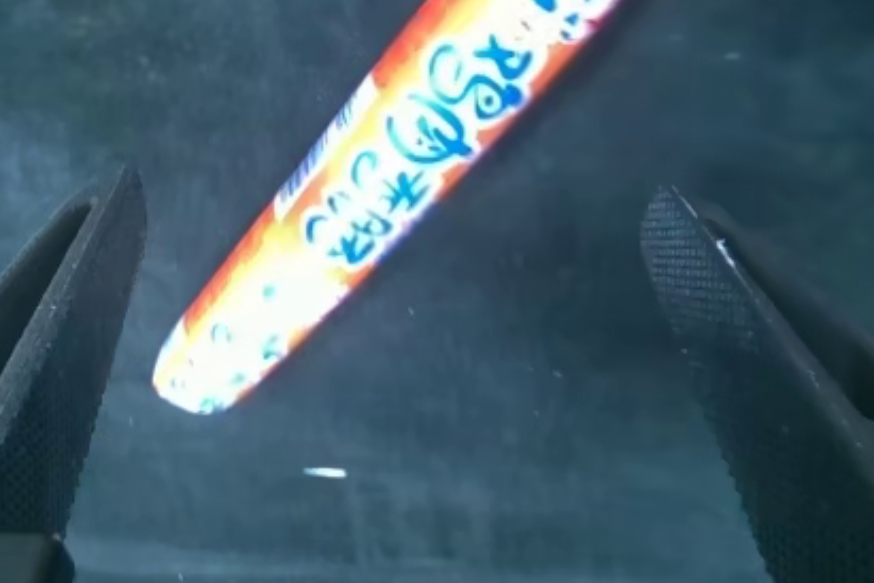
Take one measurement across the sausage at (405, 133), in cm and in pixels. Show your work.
Physical span: about 2.8 cm
Edges: (356, 92), (461, 179)
Span in pixels = sqrt((461 - 356)^2 + (179 - 92)^2) = 136 px
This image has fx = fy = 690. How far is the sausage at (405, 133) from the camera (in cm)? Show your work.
Depth = focal length * physical span / span in pixels = 690 * 2.8 / 136 = 14.2 cm
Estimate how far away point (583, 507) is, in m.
0.225
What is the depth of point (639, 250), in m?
0.167
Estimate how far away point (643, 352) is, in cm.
18.5
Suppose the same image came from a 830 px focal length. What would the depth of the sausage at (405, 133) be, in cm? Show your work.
Depth = focal length * physical span / span in pixels = 830 * 2.8 / 136 = 17.1 cm
